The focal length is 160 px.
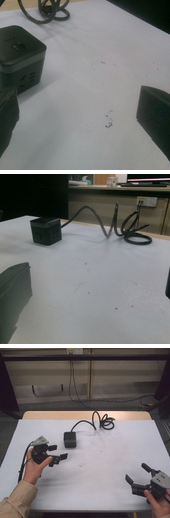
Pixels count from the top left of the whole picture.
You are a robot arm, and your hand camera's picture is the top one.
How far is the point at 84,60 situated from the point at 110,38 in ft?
0.414

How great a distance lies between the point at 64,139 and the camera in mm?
169

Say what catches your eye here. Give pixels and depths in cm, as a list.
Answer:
- black cube power strip (9, 58): 14.3 cm

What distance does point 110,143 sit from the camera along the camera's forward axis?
187 millimetres

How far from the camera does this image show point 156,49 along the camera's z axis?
414mm

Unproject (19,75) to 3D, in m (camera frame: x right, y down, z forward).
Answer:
(-0.071, -0.010, 0.161)

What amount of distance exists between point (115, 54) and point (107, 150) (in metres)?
0.205

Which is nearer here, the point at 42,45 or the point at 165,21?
the point at 42,45

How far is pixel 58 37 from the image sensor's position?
0.307 metres

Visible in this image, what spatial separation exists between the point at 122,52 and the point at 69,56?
0.129m

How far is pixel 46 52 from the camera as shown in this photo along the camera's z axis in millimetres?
261

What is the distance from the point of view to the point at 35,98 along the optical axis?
0.628 feet

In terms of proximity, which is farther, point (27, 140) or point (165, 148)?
point (27, 140)

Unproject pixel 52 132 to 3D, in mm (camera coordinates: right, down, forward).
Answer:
(-36, 52, 169)

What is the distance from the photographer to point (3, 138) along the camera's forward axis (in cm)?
6.9

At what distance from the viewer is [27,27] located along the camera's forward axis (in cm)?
29.4

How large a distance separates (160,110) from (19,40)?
149 millimetres

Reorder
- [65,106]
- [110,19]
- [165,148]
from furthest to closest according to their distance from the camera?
[110,19] → [65,106] → [165,148]
